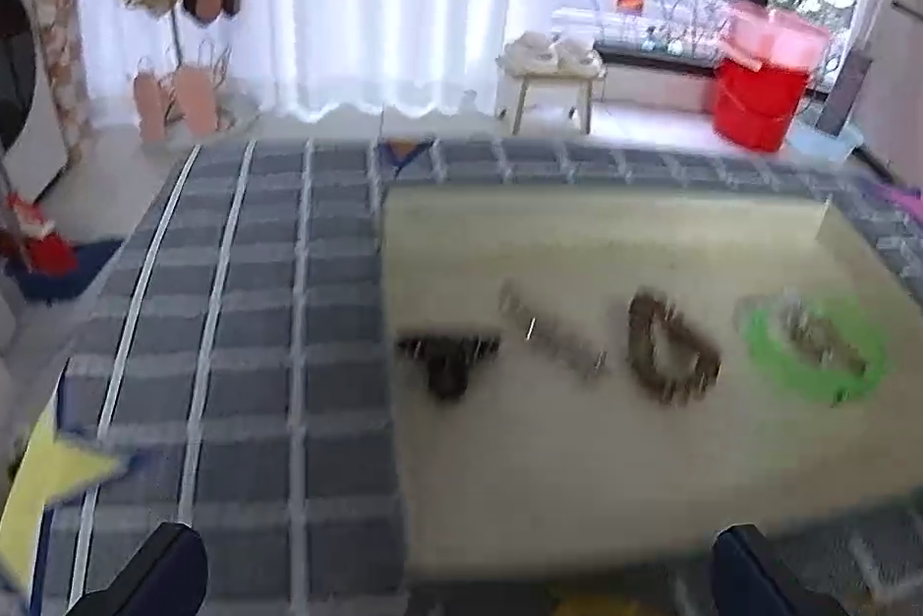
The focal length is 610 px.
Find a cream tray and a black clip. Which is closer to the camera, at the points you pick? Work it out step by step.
Cream tray: at (649, 498), depth ~ 21.5 cm
Black clip: at (447, 360), depth ~ 24.2 cm
Comparison: 21.5 < 24.2
Closer to the camera: cream tray
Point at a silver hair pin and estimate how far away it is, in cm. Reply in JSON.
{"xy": [555, 336], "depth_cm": 27.2}
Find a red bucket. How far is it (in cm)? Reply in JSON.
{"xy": [762, 94], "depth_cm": 161.9}
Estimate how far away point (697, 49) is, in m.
1.846
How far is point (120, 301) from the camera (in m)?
0.280
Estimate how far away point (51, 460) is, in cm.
21.2
